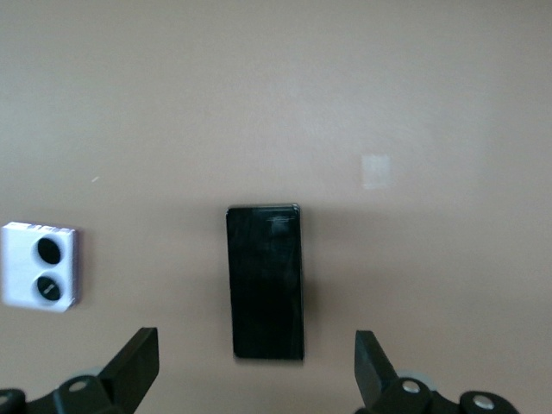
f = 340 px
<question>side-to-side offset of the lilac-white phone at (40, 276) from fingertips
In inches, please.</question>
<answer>9 inches to the left, roughly.</answer>
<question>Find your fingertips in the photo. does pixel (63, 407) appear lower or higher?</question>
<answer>Pixel (63, 407) is lower in the photo.</answer>
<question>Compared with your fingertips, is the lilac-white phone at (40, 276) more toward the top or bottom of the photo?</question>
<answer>The lilac-white phone at (40, 276) is nearer the top of the photo than the fingertips.</answer>
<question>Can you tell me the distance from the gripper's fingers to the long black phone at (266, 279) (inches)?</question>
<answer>roughly 6 inches</answer>
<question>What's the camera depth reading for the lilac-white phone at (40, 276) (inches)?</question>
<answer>It's about 13 inches away.</answer>
